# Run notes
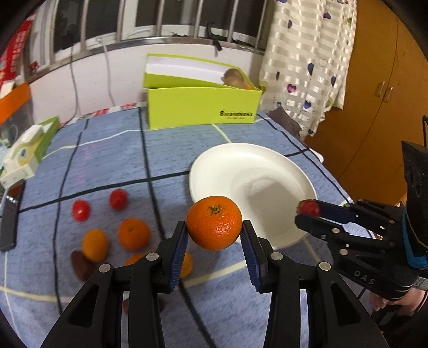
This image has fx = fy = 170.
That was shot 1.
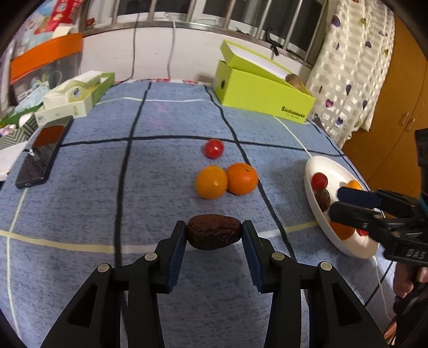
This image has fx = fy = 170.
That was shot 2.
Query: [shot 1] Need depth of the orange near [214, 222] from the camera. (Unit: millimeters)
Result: 103 mm
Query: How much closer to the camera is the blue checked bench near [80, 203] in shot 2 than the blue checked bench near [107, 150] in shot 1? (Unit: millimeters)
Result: 139 mm
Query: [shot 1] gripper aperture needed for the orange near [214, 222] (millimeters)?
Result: 39 mm
